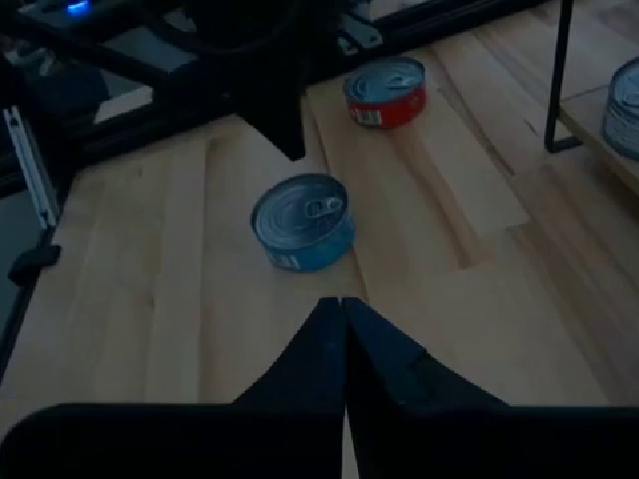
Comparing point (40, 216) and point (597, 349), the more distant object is point (40, 216).
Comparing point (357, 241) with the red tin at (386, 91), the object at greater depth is the red tin at (386, 91).
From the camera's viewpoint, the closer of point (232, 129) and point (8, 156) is point (232, 129).
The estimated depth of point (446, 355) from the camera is 28.6 cm.
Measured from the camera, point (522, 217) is 34.2 cm away.
